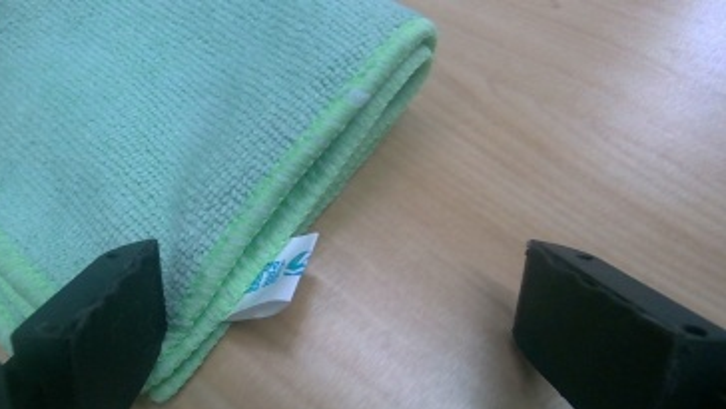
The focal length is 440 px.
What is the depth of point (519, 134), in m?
0.128
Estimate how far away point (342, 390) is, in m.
0.096
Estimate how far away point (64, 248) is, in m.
0.096
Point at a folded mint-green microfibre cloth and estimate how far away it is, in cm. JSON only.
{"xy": [170, 138], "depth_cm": 10.0}
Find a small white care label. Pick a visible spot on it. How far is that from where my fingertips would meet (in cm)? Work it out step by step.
Where the fingertips would meet: at (336, 264), depth ≈ 11.2 cm
Small white care label: at (280, 280), depth ≈ 8.8 cm
Forward = object depth - fingertip depth = 8.8 - 11.2 = -2.4 cm
Right of the fingertips ≈ -1.3 cm
Down from the fingertips ≈ 0.2 cm
Total distance = √(forward² + right² + down²) = √((-2.4)² + (-1.3)² + 0.2²) = 2.7 cm
